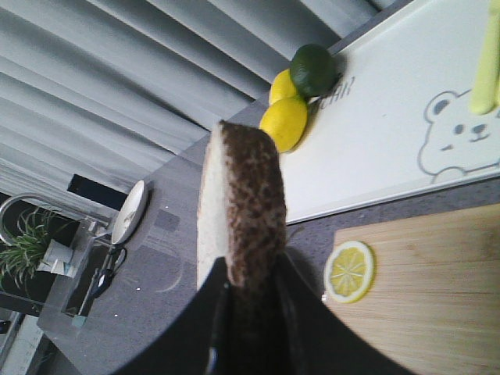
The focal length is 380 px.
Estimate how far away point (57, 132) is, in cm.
125.1
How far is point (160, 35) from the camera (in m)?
0.72
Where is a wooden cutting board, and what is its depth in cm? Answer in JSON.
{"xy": [427, 312], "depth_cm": 27.9}
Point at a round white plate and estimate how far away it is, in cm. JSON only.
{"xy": [134, 207], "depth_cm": 125.9}
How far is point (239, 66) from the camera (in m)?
0.78
